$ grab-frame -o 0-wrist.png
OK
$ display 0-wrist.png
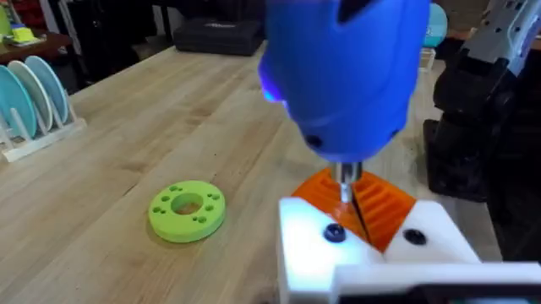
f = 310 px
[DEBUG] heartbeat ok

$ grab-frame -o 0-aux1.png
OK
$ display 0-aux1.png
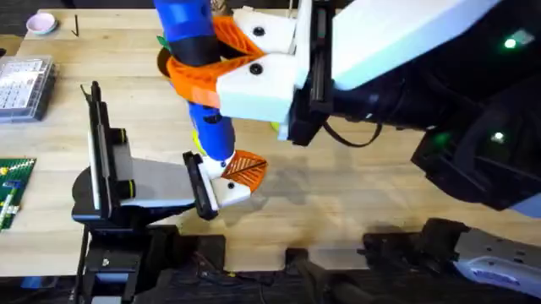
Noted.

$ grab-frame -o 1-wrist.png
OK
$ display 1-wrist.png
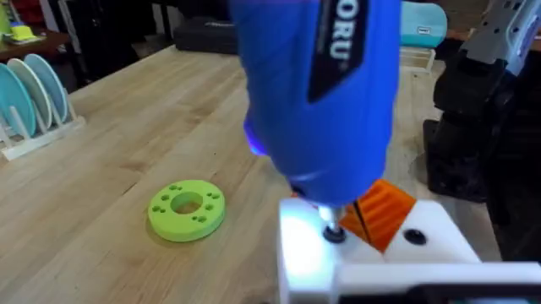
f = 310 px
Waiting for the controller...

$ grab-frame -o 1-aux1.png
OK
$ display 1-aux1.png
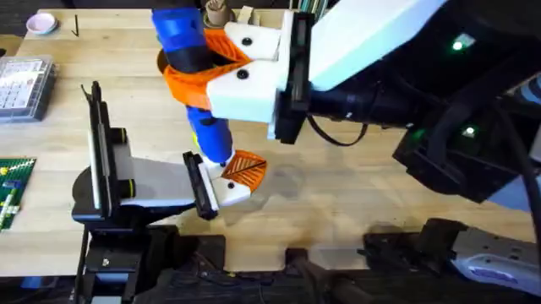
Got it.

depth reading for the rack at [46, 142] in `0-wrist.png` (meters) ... 0.494
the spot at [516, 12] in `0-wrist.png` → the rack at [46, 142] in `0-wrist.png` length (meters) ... 0.673
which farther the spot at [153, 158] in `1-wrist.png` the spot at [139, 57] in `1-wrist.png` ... spot at [139, 57] in `1-wrist.png`
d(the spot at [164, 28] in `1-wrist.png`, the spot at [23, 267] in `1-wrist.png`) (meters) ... 3.031
